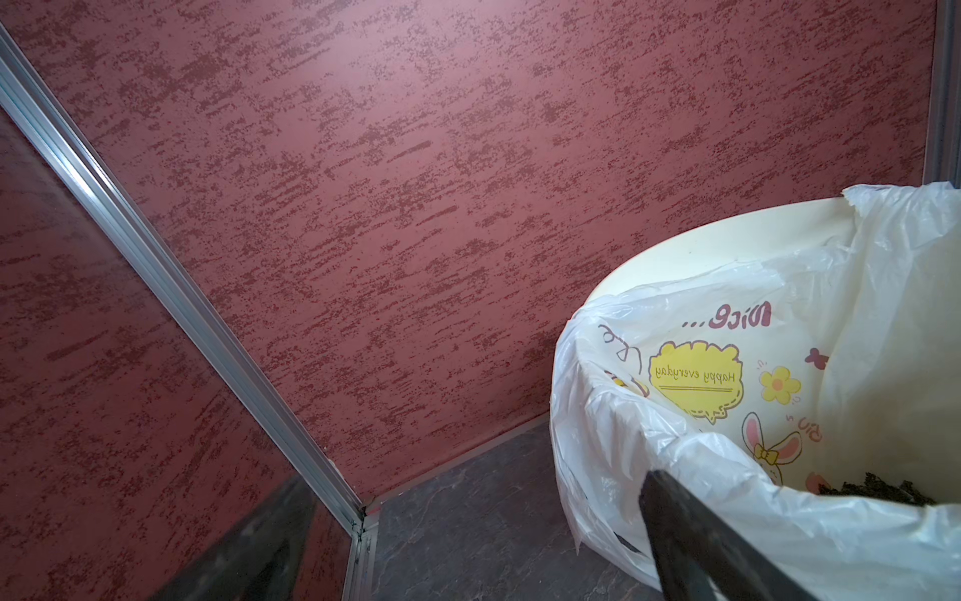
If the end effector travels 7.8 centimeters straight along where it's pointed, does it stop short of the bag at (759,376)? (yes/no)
yes
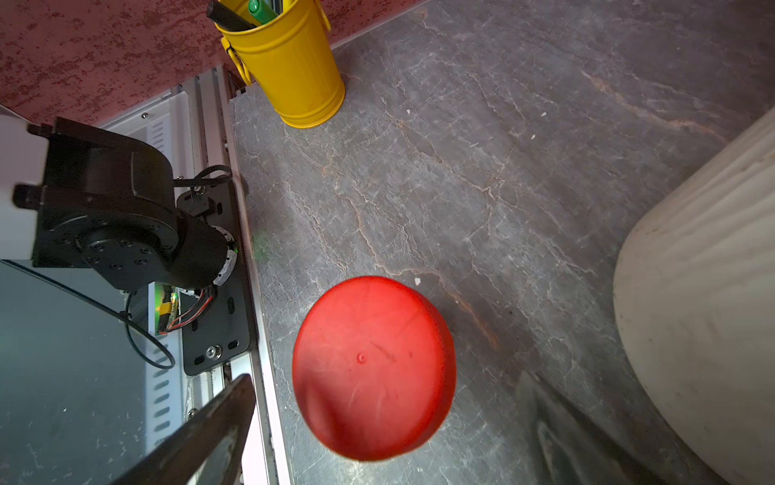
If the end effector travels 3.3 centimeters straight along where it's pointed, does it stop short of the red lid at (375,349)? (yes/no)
no
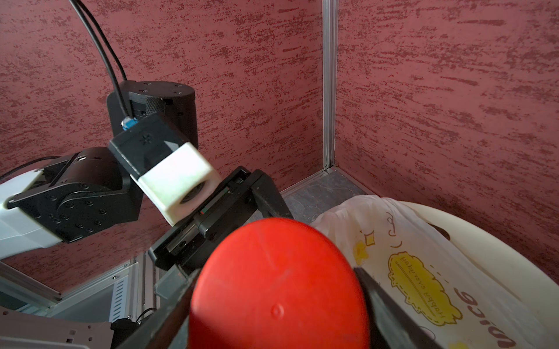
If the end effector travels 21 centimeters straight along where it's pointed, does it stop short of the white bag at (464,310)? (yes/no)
no
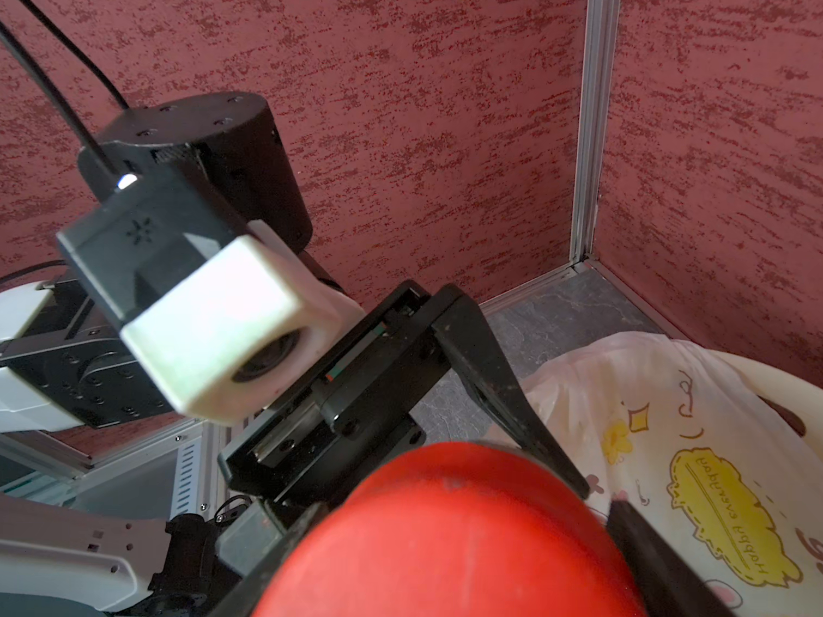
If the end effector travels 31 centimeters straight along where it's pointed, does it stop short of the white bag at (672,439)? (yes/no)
no
